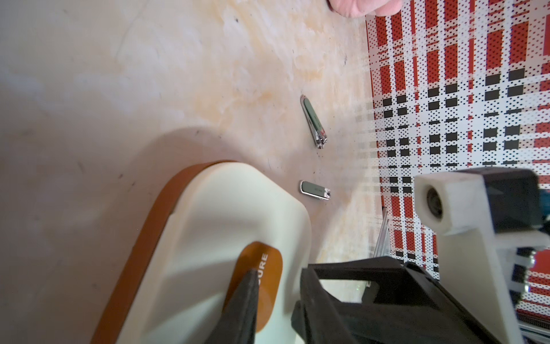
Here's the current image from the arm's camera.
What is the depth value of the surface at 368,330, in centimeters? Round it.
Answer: 10 cm
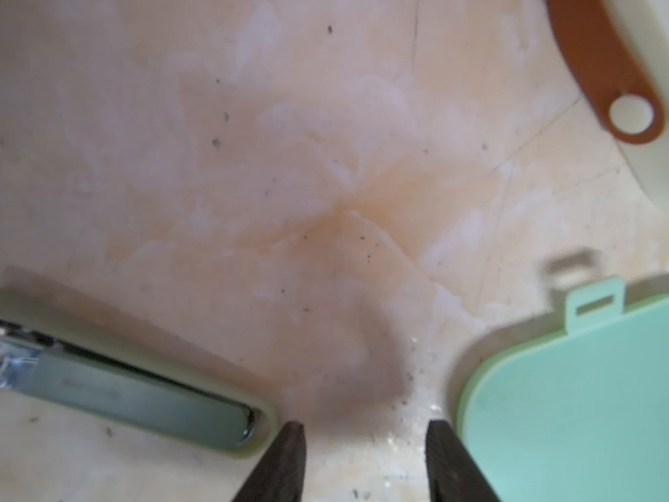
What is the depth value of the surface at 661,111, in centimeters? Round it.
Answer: 8 cm
